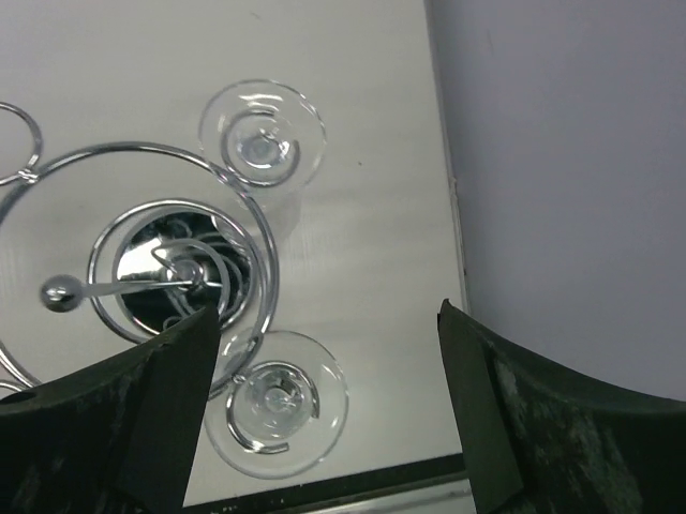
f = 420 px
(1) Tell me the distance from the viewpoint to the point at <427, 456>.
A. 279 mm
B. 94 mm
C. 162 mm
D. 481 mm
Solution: D. 481 mm
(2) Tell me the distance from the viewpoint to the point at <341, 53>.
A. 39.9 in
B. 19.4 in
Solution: B. 19.4 in
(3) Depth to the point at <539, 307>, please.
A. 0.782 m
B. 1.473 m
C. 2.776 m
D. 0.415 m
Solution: D. 0.415 m
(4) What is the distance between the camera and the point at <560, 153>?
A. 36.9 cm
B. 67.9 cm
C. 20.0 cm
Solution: A. 36.9 cm
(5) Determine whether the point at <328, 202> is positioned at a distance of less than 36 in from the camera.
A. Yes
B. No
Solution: A. Yes
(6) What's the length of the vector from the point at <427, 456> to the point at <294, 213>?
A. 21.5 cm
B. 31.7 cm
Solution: B. 31.7 cm
